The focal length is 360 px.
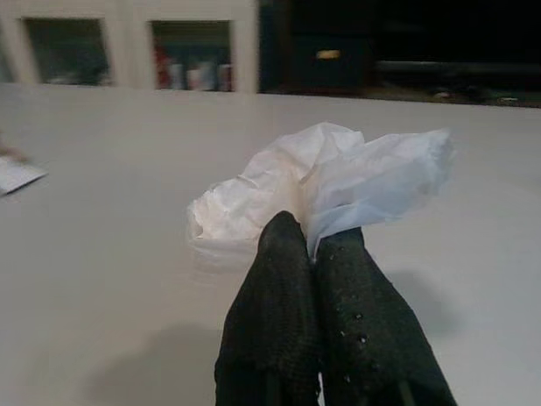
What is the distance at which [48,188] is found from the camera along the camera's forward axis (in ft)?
0.94

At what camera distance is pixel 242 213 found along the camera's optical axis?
0.12m

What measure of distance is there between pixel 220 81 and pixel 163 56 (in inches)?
6.75

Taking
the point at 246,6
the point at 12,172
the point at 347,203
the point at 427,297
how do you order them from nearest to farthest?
the point at 347,203
the point at 427,297
the point at 12,172
the point at 246,6

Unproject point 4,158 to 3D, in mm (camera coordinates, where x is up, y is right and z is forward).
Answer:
(41, -241, 323)

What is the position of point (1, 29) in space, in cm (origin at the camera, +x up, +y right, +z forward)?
(46.3, -71.9, 95.3)

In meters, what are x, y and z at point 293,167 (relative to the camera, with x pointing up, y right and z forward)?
(0.012, 0.008, 0.120)

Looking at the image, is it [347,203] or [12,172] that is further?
[12,172]

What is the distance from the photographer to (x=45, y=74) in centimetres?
104.1

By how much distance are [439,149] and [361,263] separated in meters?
0.05

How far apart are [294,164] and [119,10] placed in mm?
1009

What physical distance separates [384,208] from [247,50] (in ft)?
3.08

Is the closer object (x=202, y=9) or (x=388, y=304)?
(x=388, y=304)

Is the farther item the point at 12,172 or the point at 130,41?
the point at 130,41

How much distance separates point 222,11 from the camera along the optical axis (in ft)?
2.94

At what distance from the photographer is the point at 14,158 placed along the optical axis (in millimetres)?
331

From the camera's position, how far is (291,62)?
0.98 m

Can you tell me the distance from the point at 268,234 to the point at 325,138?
0.177ft

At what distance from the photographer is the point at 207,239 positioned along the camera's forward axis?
0.12m

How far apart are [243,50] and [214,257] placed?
92.1 cm

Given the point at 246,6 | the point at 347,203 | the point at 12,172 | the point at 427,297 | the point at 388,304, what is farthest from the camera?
the point at 246,6

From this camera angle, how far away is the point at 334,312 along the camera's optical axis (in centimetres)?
6.1

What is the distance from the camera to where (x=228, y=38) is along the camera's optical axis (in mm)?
956
